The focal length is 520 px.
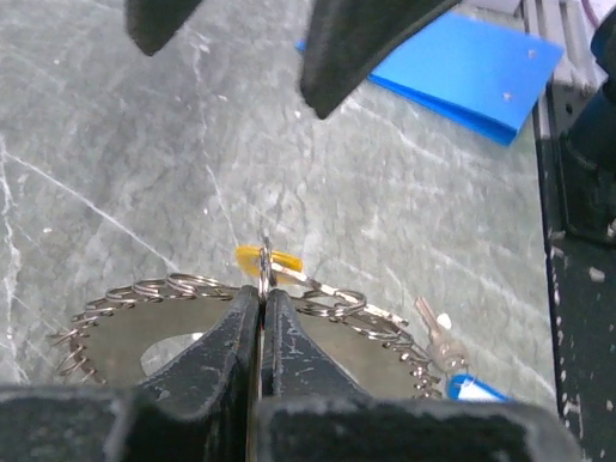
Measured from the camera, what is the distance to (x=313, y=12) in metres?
0.117

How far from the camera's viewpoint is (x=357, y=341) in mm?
157

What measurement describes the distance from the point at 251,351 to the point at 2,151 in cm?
36.8

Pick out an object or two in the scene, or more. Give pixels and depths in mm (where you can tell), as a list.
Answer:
- yellow key (274, 262): 155 mm
- keyring (140, 295)

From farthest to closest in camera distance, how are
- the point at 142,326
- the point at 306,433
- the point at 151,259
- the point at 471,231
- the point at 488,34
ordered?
the point at 488,34
the point at 471,231
the point at 151,259
the point at 142,326
the point at 306,433

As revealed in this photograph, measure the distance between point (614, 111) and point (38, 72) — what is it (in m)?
0.476

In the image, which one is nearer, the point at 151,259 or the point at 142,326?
the point at 142,326

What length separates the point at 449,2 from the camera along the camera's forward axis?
5.33 inches

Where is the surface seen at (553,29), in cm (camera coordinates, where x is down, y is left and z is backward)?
(-23.1, -28.1, -60.1)

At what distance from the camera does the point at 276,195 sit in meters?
0.391

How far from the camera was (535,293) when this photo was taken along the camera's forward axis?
1.204 ft

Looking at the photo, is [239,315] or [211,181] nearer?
[239,315]

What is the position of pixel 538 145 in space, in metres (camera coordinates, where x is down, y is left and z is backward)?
(-0.077, -0.207, -0.471)

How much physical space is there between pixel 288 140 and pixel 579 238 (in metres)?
0.239

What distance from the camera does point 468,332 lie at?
340 mm

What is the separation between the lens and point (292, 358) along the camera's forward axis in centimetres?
9.1

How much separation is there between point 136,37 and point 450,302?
26.6 cm

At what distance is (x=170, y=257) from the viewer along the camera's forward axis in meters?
0.344
